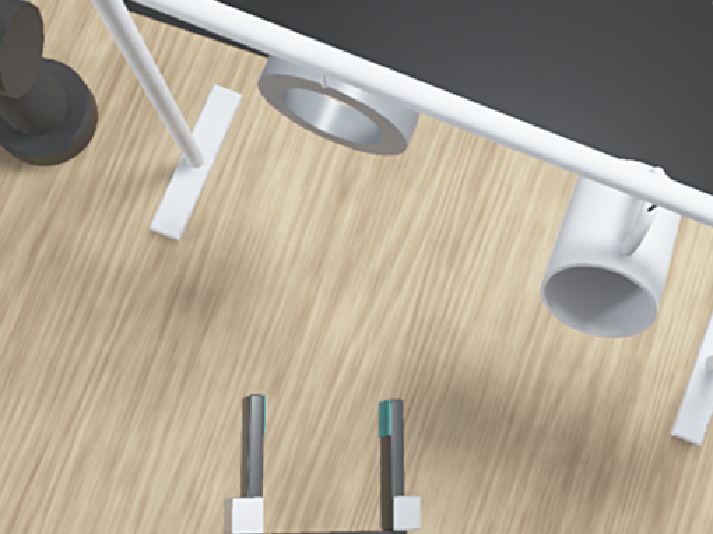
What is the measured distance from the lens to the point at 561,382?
930 millimetres

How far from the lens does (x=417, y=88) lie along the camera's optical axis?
56.1 cm

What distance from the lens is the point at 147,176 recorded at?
0.969 metres

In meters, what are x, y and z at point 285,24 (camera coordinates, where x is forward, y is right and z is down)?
(1.814, -0.131, -0.452)

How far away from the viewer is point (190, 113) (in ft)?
3.219

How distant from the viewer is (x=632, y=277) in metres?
0.607

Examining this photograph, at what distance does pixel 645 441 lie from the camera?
3.014 feet

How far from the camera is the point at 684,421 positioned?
35.84 inches

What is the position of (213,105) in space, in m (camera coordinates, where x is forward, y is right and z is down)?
(0.970, -0.142, -0.161)

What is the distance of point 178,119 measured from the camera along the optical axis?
0.830m

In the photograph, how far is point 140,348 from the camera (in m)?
0.936

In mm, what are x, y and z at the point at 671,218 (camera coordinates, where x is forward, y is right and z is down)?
(651, 218, -34)
